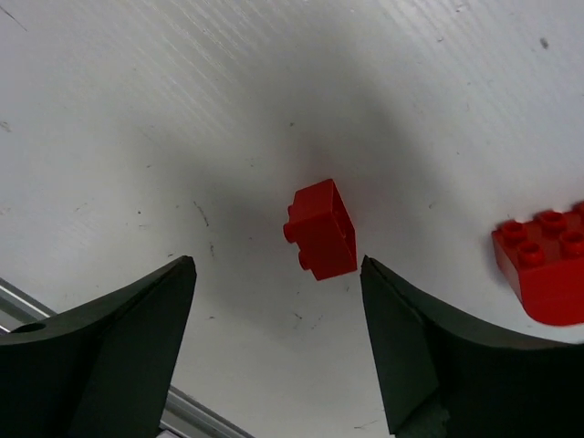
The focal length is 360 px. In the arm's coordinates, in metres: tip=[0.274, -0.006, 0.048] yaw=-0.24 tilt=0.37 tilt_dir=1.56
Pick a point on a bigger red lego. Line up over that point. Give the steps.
Bigger red lego: at (546, 260)
Going straight down, the gripper lands at: (286, 220)
Error right in the image ~ 0.111 m
Error up in the image ~ 0.005 m (as if seen from straight overhead; perspective puts the point's pixel below the landing spot)
Image right, in the arm's axes = (cos(yaw), sin(yaw)) = (cos(-0.24), sin(-0.24)) = (0.971, -0.238)
Image up, in the arm's axes = (-sin(yaw), cos(yaw)) = (0.238, 0.971)
Move = error right * image right + error up * image up = 0.111 * (0.971, -0.238) + 0.005 * (0.238, 0.971) = (0.109, -0.022) m
Target = tip + move = (0.274, -0.006) + (0.109, -0.022) = (0.383, -0.028) m
Distance to move = sqrt(0.109**2 + (-0.022)**2) = 0.111 m
Already lined up (within 0.02 m)? 0.111 >= 0.02, so no
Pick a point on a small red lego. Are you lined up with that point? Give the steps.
Small red lego: at (321, 228)
Going straight down, the gripper lands at: (286, 220)
Error right in the image ~ 0.018 m
Error up in the image ~ 0.016 m (as if seen from straight overhead; perspective puts the point's pixel below the landing spot)
Image right, in the arm's axes = (cos(yaw), sin(yaw)) = (cos(-0.24), sin(-0.24)) = (0.971, -0.238)
Image up, in the arm's axes = (-sin(yaw), cos(yaw)) = (0.238, 0.971)
Move = error right * image right + error up * image up = 0.018 * (0.971, -0.238) + 0.016 * (0.238, 0.971) = (0.021, 0.011) m
Target = tip + move = (0.274, -0.006) + (0.021, 0.011) = (0.295, 0.005) m
Distance to move = sqrt(0.021**2 + 0.011**2) = 0.024 m
Lined up (within 0.02 m)? 0.024 >= 0.02, so no
